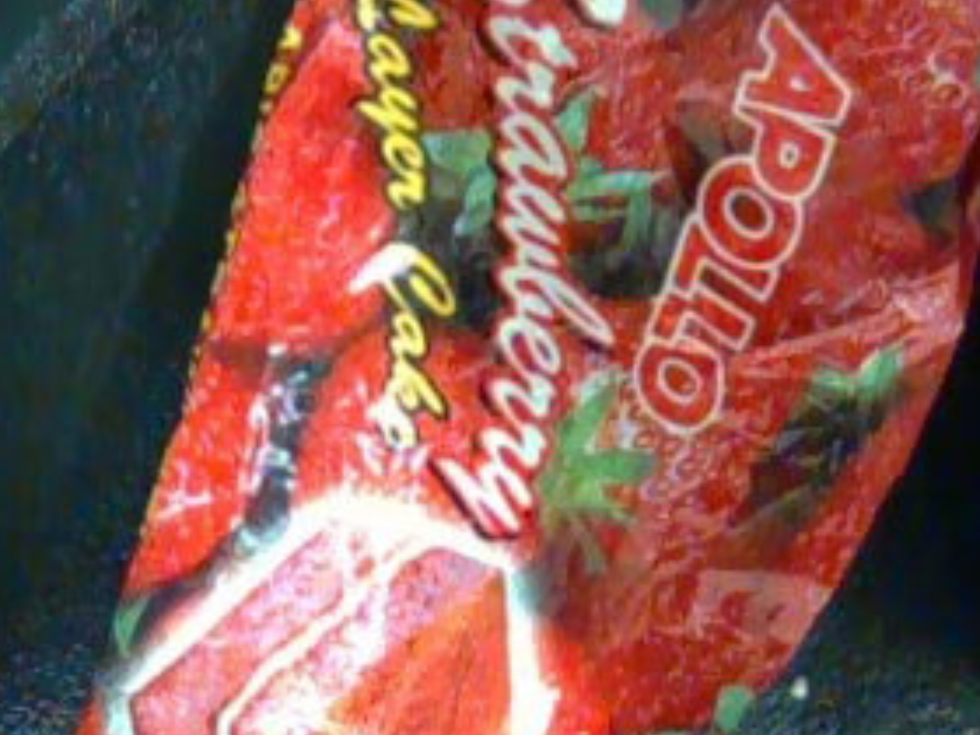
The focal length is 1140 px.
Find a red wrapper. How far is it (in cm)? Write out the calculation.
Position in the image: (589, 313)
Edges: (204, 349), (840, 568)
Span in the image = sqrt((840 - 204)^2 + (568 - 349)^2) = 673 px
Physical span: about 5.5 cm
Distance from the camera = focal length * physical span / span in the image = 1140 * 5.5 / 673 = 9.3 cm
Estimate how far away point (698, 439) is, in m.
0.092
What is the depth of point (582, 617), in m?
0.094
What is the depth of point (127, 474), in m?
0.105
